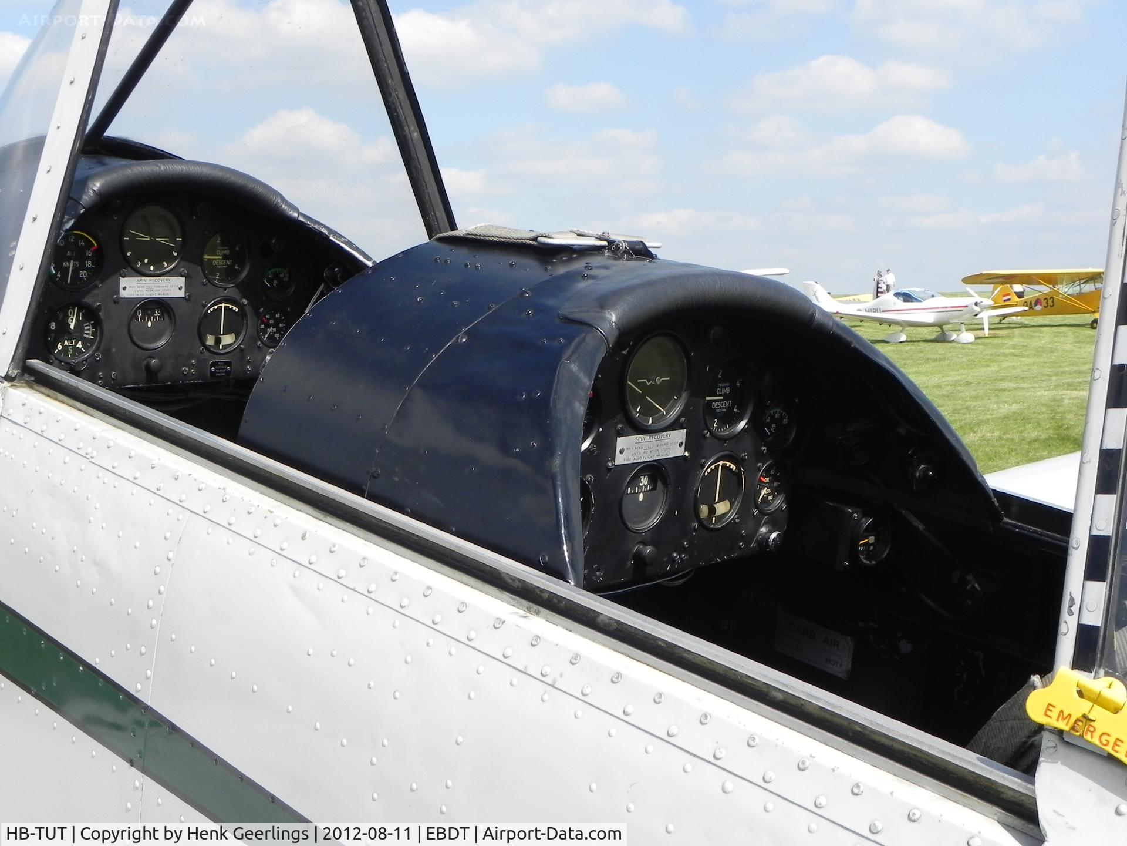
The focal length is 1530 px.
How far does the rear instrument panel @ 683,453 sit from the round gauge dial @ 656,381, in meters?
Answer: 0.075
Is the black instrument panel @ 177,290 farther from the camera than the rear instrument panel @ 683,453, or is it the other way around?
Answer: black instrument panel
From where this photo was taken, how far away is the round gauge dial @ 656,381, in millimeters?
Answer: 1431
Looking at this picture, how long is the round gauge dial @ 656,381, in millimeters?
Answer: 87
